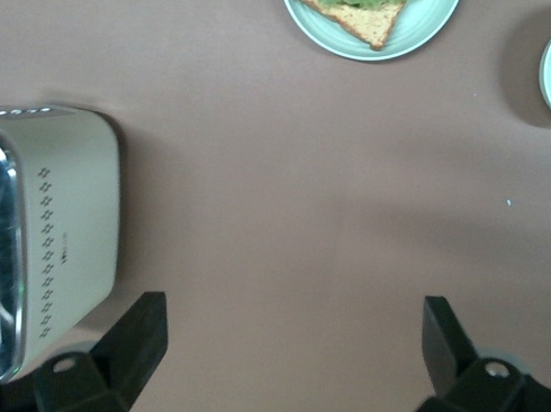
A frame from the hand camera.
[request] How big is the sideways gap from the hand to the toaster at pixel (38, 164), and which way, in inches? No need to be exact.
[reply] 10 inches left
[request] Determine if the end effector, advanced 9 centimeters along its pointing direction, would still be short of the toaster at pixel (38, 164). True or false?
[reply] true
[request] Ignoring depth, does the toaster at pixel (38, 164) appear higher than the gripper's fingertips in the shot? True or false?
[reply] true
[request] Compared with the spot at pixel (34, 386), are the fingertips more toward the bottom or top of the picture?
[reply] top
